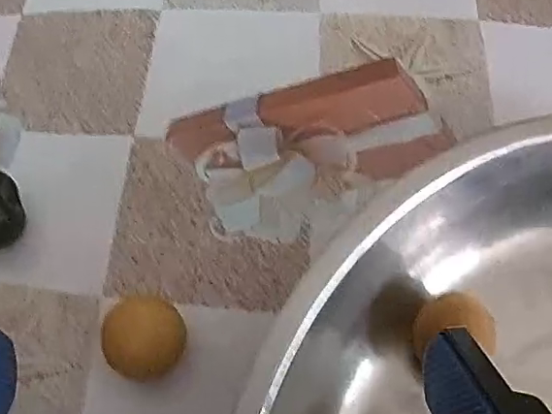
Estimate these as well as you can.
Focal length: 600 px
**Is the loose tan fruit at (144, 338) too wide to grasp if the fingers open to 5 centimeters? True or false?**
False

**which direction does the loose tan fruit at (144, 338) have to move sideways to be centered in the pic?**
right

